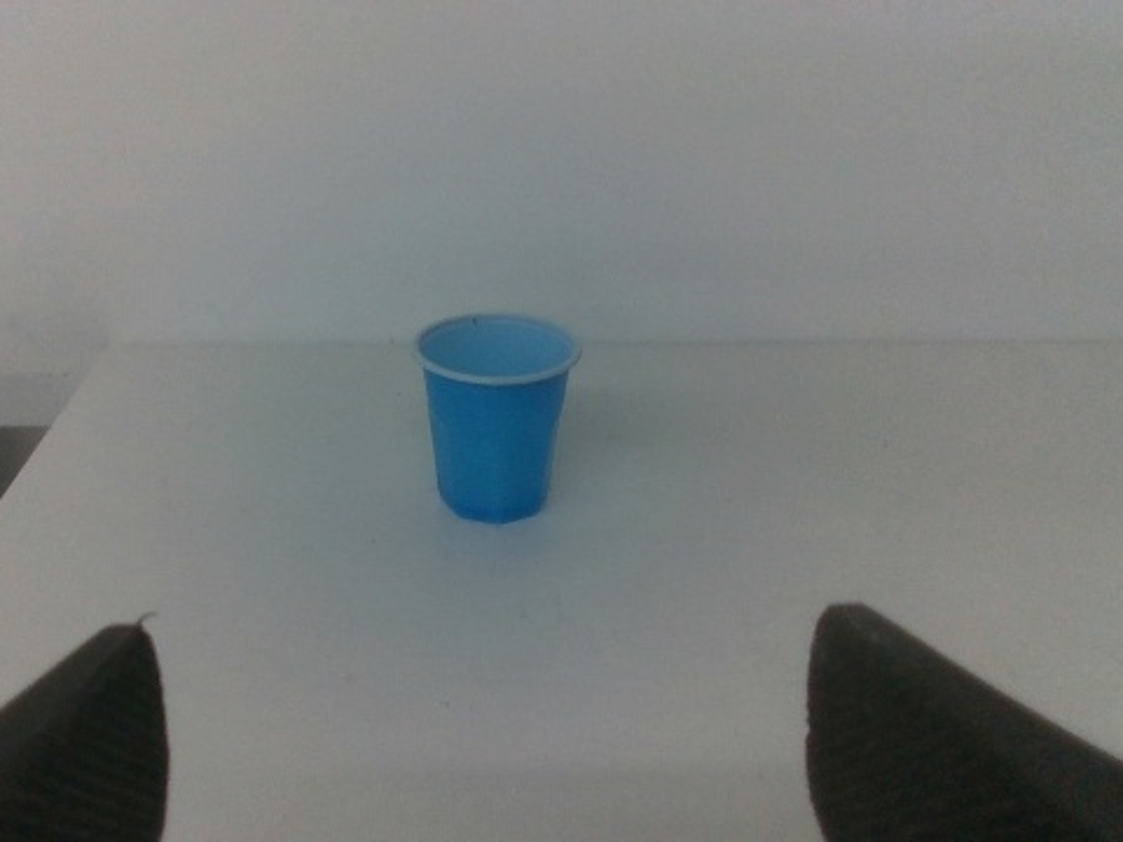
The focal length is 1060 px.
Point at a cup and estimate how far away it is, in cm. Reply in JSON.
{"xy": [497, 417], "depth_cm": 43.0}
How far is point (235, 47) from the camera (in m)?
0.566
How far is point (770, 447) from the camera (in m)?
0.528
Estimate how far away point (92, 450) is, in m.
0.533
